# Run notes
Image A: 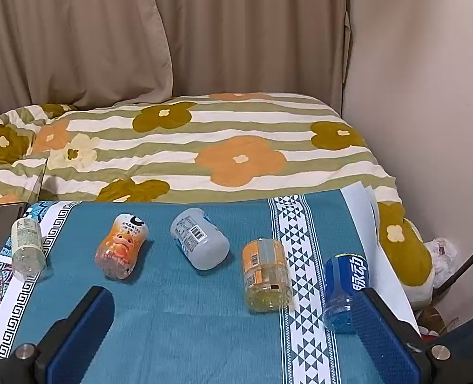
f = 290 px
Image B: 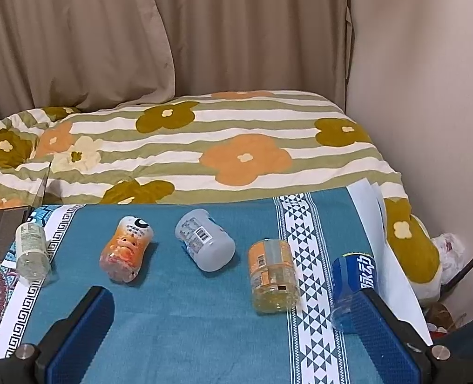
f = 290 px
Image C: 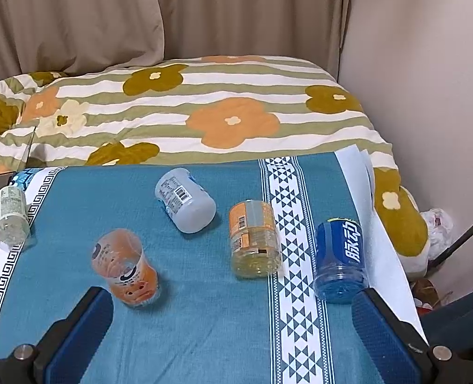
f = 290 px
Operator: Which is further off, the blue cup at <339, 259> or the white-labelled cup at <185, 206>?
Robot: white-labelled cup
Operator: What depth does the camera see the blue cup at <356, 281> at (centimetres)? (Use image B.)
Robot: 30.5
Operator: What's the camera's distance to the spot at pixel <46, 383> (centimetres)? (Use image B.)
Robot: 5.2
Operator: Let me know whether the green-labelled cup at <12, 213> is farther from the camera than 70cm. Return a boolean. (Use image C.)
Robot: False
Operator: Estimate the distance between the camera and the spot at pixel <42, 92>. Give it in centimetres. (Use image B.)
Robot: 132.2
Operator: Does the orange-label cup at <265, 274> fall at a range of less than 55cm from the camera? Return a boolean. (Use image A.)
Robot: True
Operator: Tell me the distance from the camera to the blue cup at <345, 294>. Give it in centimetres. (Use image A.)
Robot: 30.3
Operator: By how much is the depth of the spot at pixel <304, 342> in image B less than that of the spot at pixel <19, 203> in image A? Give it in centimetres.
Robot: 52.9
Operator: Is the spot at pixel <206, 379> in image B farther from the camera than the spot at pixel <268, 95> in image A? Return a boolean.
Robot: False
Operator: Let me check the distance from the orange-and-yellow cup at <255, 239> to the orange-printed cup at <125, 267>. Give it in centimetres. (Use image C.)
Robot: 14.5
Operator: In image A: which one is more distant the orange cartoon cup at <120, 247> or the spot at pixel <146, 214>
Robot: spot at pixel <146, 214>
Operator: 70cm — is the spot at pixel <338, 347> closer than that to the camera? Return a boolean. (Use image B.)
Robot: True
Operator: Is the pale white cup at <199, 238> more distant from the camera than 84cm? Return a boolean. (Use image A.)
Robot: False
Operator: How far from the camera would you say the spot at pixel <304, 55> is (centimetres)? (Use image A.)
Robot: 141.4
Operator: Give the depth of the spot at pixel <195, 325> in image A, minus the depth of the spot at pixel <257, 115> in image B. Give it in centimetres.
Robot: -82.3
